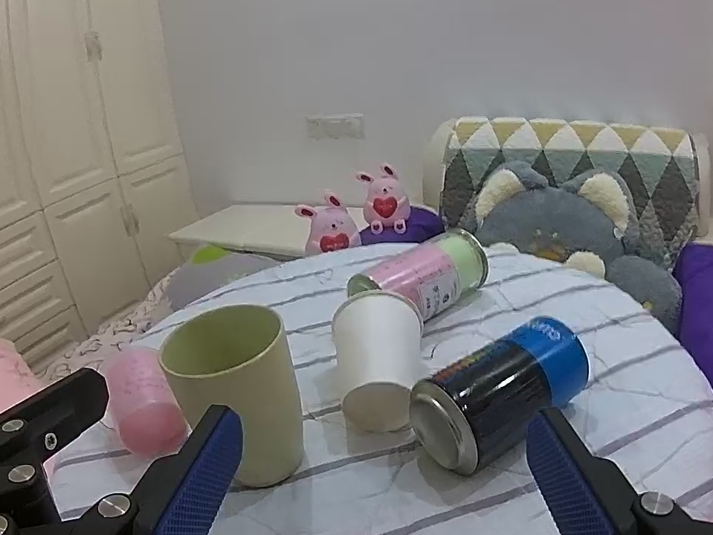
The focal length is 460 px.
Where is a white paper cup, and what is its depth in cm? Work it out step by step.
Position in the image: (375, 327)
Edges: (377, 290), (377, 431)
Apparent size = 431 - 290 = 141 px
Real size: about 10.3 cm
Distance from the camera = focal length * real size / apparent size = 460 * 10.3 / 141 = 33.6 cm
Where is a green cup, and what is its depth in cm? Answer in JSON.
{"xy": [231, 347], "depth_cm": 28.4}
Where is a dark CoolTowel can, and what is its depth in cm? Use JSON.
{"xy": [470, 411], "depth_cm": 23.8}
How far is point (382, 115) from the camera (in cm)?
137.3
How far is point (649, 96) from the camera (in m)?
0.935
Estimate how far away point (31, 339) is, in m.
1.459
